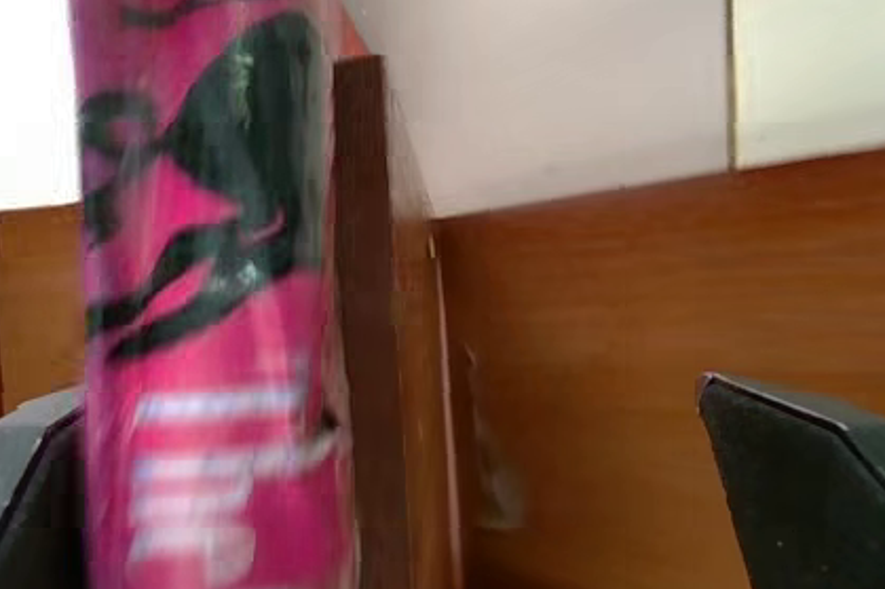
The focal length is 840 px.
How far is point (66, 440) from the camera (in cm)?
7.8
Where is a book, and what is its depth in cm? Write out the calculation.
Pixel: (208, 381)
Edges: (86, 346), (337, 339)
Apparent size = √((337 − 86)² + (346 − 339)²) = 251 px
Real size ≈ 2.2 cm
Distance = focal length × real size ÷ apparent size = 840 × 2.2 ÷ 251 = 7.4 cm
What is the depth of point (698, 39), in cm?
27.7
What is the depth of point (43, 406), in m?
0.083
